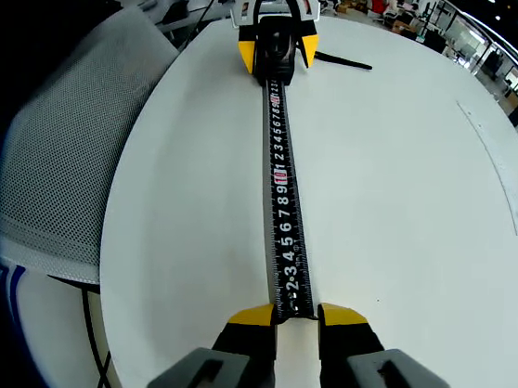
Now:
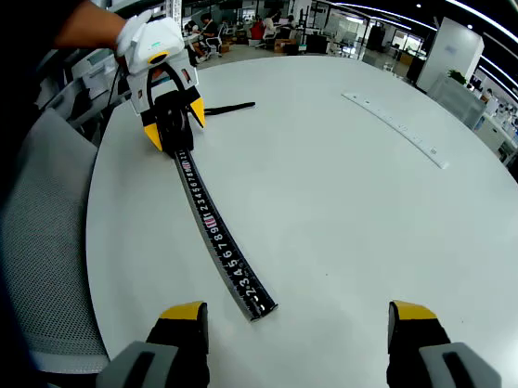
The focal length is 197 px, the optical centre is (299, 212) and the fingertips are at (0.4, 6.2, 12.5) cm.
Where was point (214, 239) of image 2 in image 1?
[277, 201]
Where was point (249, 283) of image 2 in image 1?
[295, 275]
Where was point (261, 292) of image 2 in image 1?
[304, 291]
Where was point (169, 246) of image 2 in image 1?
[217, 183]
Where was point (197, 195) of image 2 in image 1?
[276, 138]
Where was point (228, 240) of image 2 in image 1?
[293, 211]
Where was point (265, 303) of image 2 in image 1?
[301, 306]
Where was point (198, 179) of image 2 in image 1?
[283, 120]
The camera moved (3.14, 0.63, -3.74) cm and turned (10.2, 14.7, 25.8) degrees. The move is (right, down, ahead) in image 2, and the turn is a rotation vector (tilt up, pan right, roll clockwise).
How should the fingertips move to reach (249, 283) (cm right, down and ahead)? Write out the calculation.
In image 1: (295, 275)
Lens distortion: too large to triangulate
Depth ≈ 14.9 cm
Right of the camera ≈ -4.1 cm
Down from the camera ≈ 5.8 cm
Offset = (right, down, depth) - fingertips = (-4.1, 5.8, 14.9) - (0.4, 6.2, 12.5) = (-4.5, -0.4, 2.4) cm
Between the fingers? no
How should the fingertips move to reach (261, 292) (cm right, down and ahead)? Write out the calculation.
In image 1: (304, 291)
Lens distortion: small
Without the rotation = (304, 291) rotated by (-10.2, -14.7, -25.8) degrees = (299, 335)
Shift in y = 335 - 292 = 43 px
Pixels from centre = 335 - 212 = 123 px
Depth = (focal length · move down - pixels from centre · move ahead) / shift = (197 · 0.63 - 123 · (-3.74)) / 43 = (124.11 - (-460.02)) / 43 = 584.13 / 43 = 13.6 cm
Right of the camera ≈ -2.8 cm
Down from the camera ≈ 5.9 cm
Offset = (right, down, depth) - fingertips = (-2.8, 5.9, 13.6) - (0.4, 6.2, 12.5) = (-3.2, -0.3, 1.1) cm
Between the fingers? maybe
